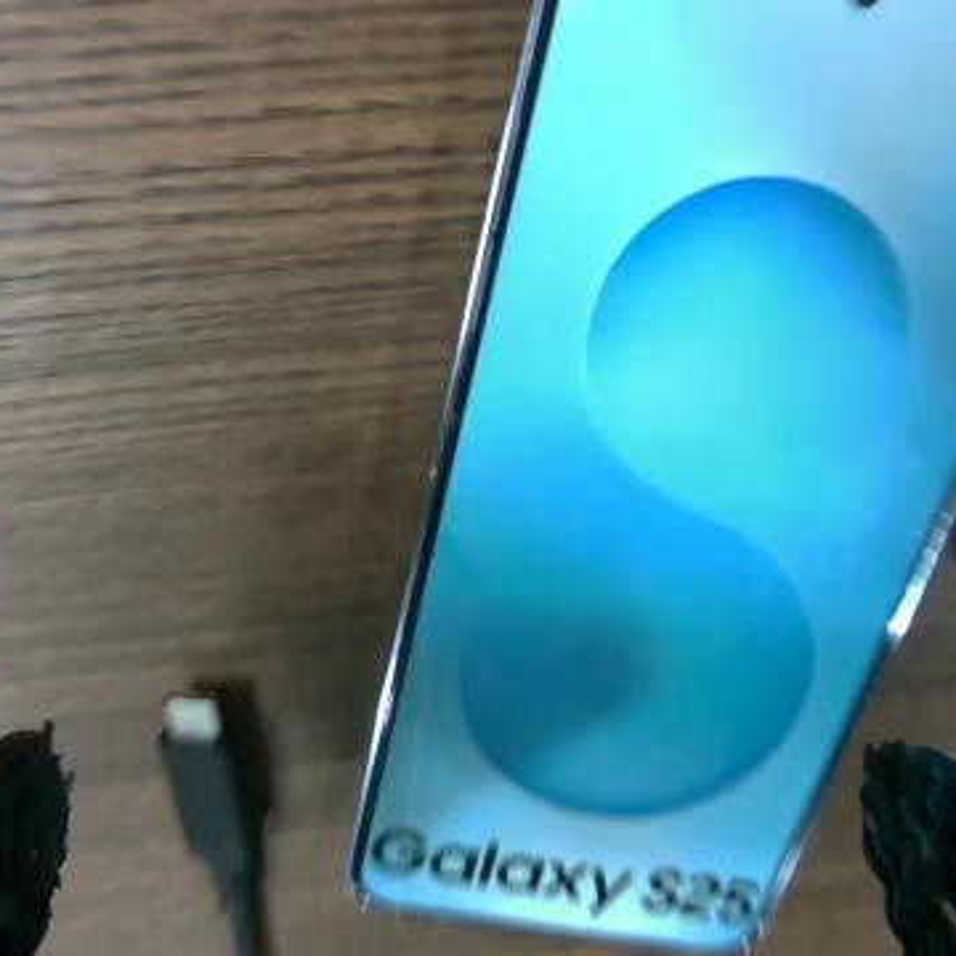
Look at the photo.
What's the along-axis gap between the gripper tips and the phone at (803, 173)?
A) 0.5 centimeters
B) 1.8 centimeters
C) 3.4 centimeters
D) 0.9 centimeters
C
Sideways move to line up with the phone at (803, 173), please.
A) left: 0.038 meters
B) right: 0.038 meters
B
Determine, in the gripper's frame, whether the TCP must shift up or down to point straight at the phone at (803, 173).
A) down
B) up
B
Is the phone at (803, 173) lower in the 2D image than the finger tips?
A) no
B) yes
A
